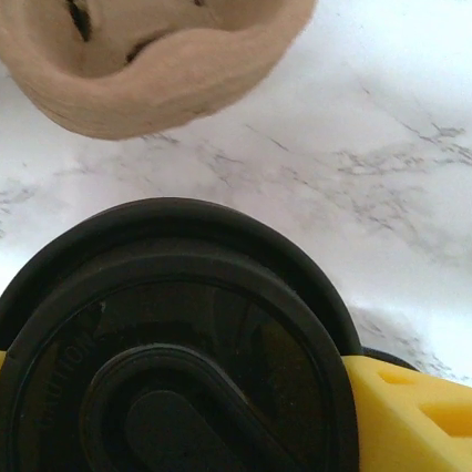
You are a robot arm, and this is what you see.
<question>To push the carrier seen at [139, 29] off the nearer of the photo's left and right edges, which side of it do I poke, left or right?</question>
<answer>right</answer>
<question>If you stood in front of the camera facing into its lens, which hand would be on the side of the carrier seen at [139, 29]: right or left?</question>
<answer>right</answer>
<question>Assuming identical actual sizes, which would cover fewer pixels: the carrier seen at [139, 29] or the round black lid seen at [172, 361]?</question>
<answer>the carrier</answer>
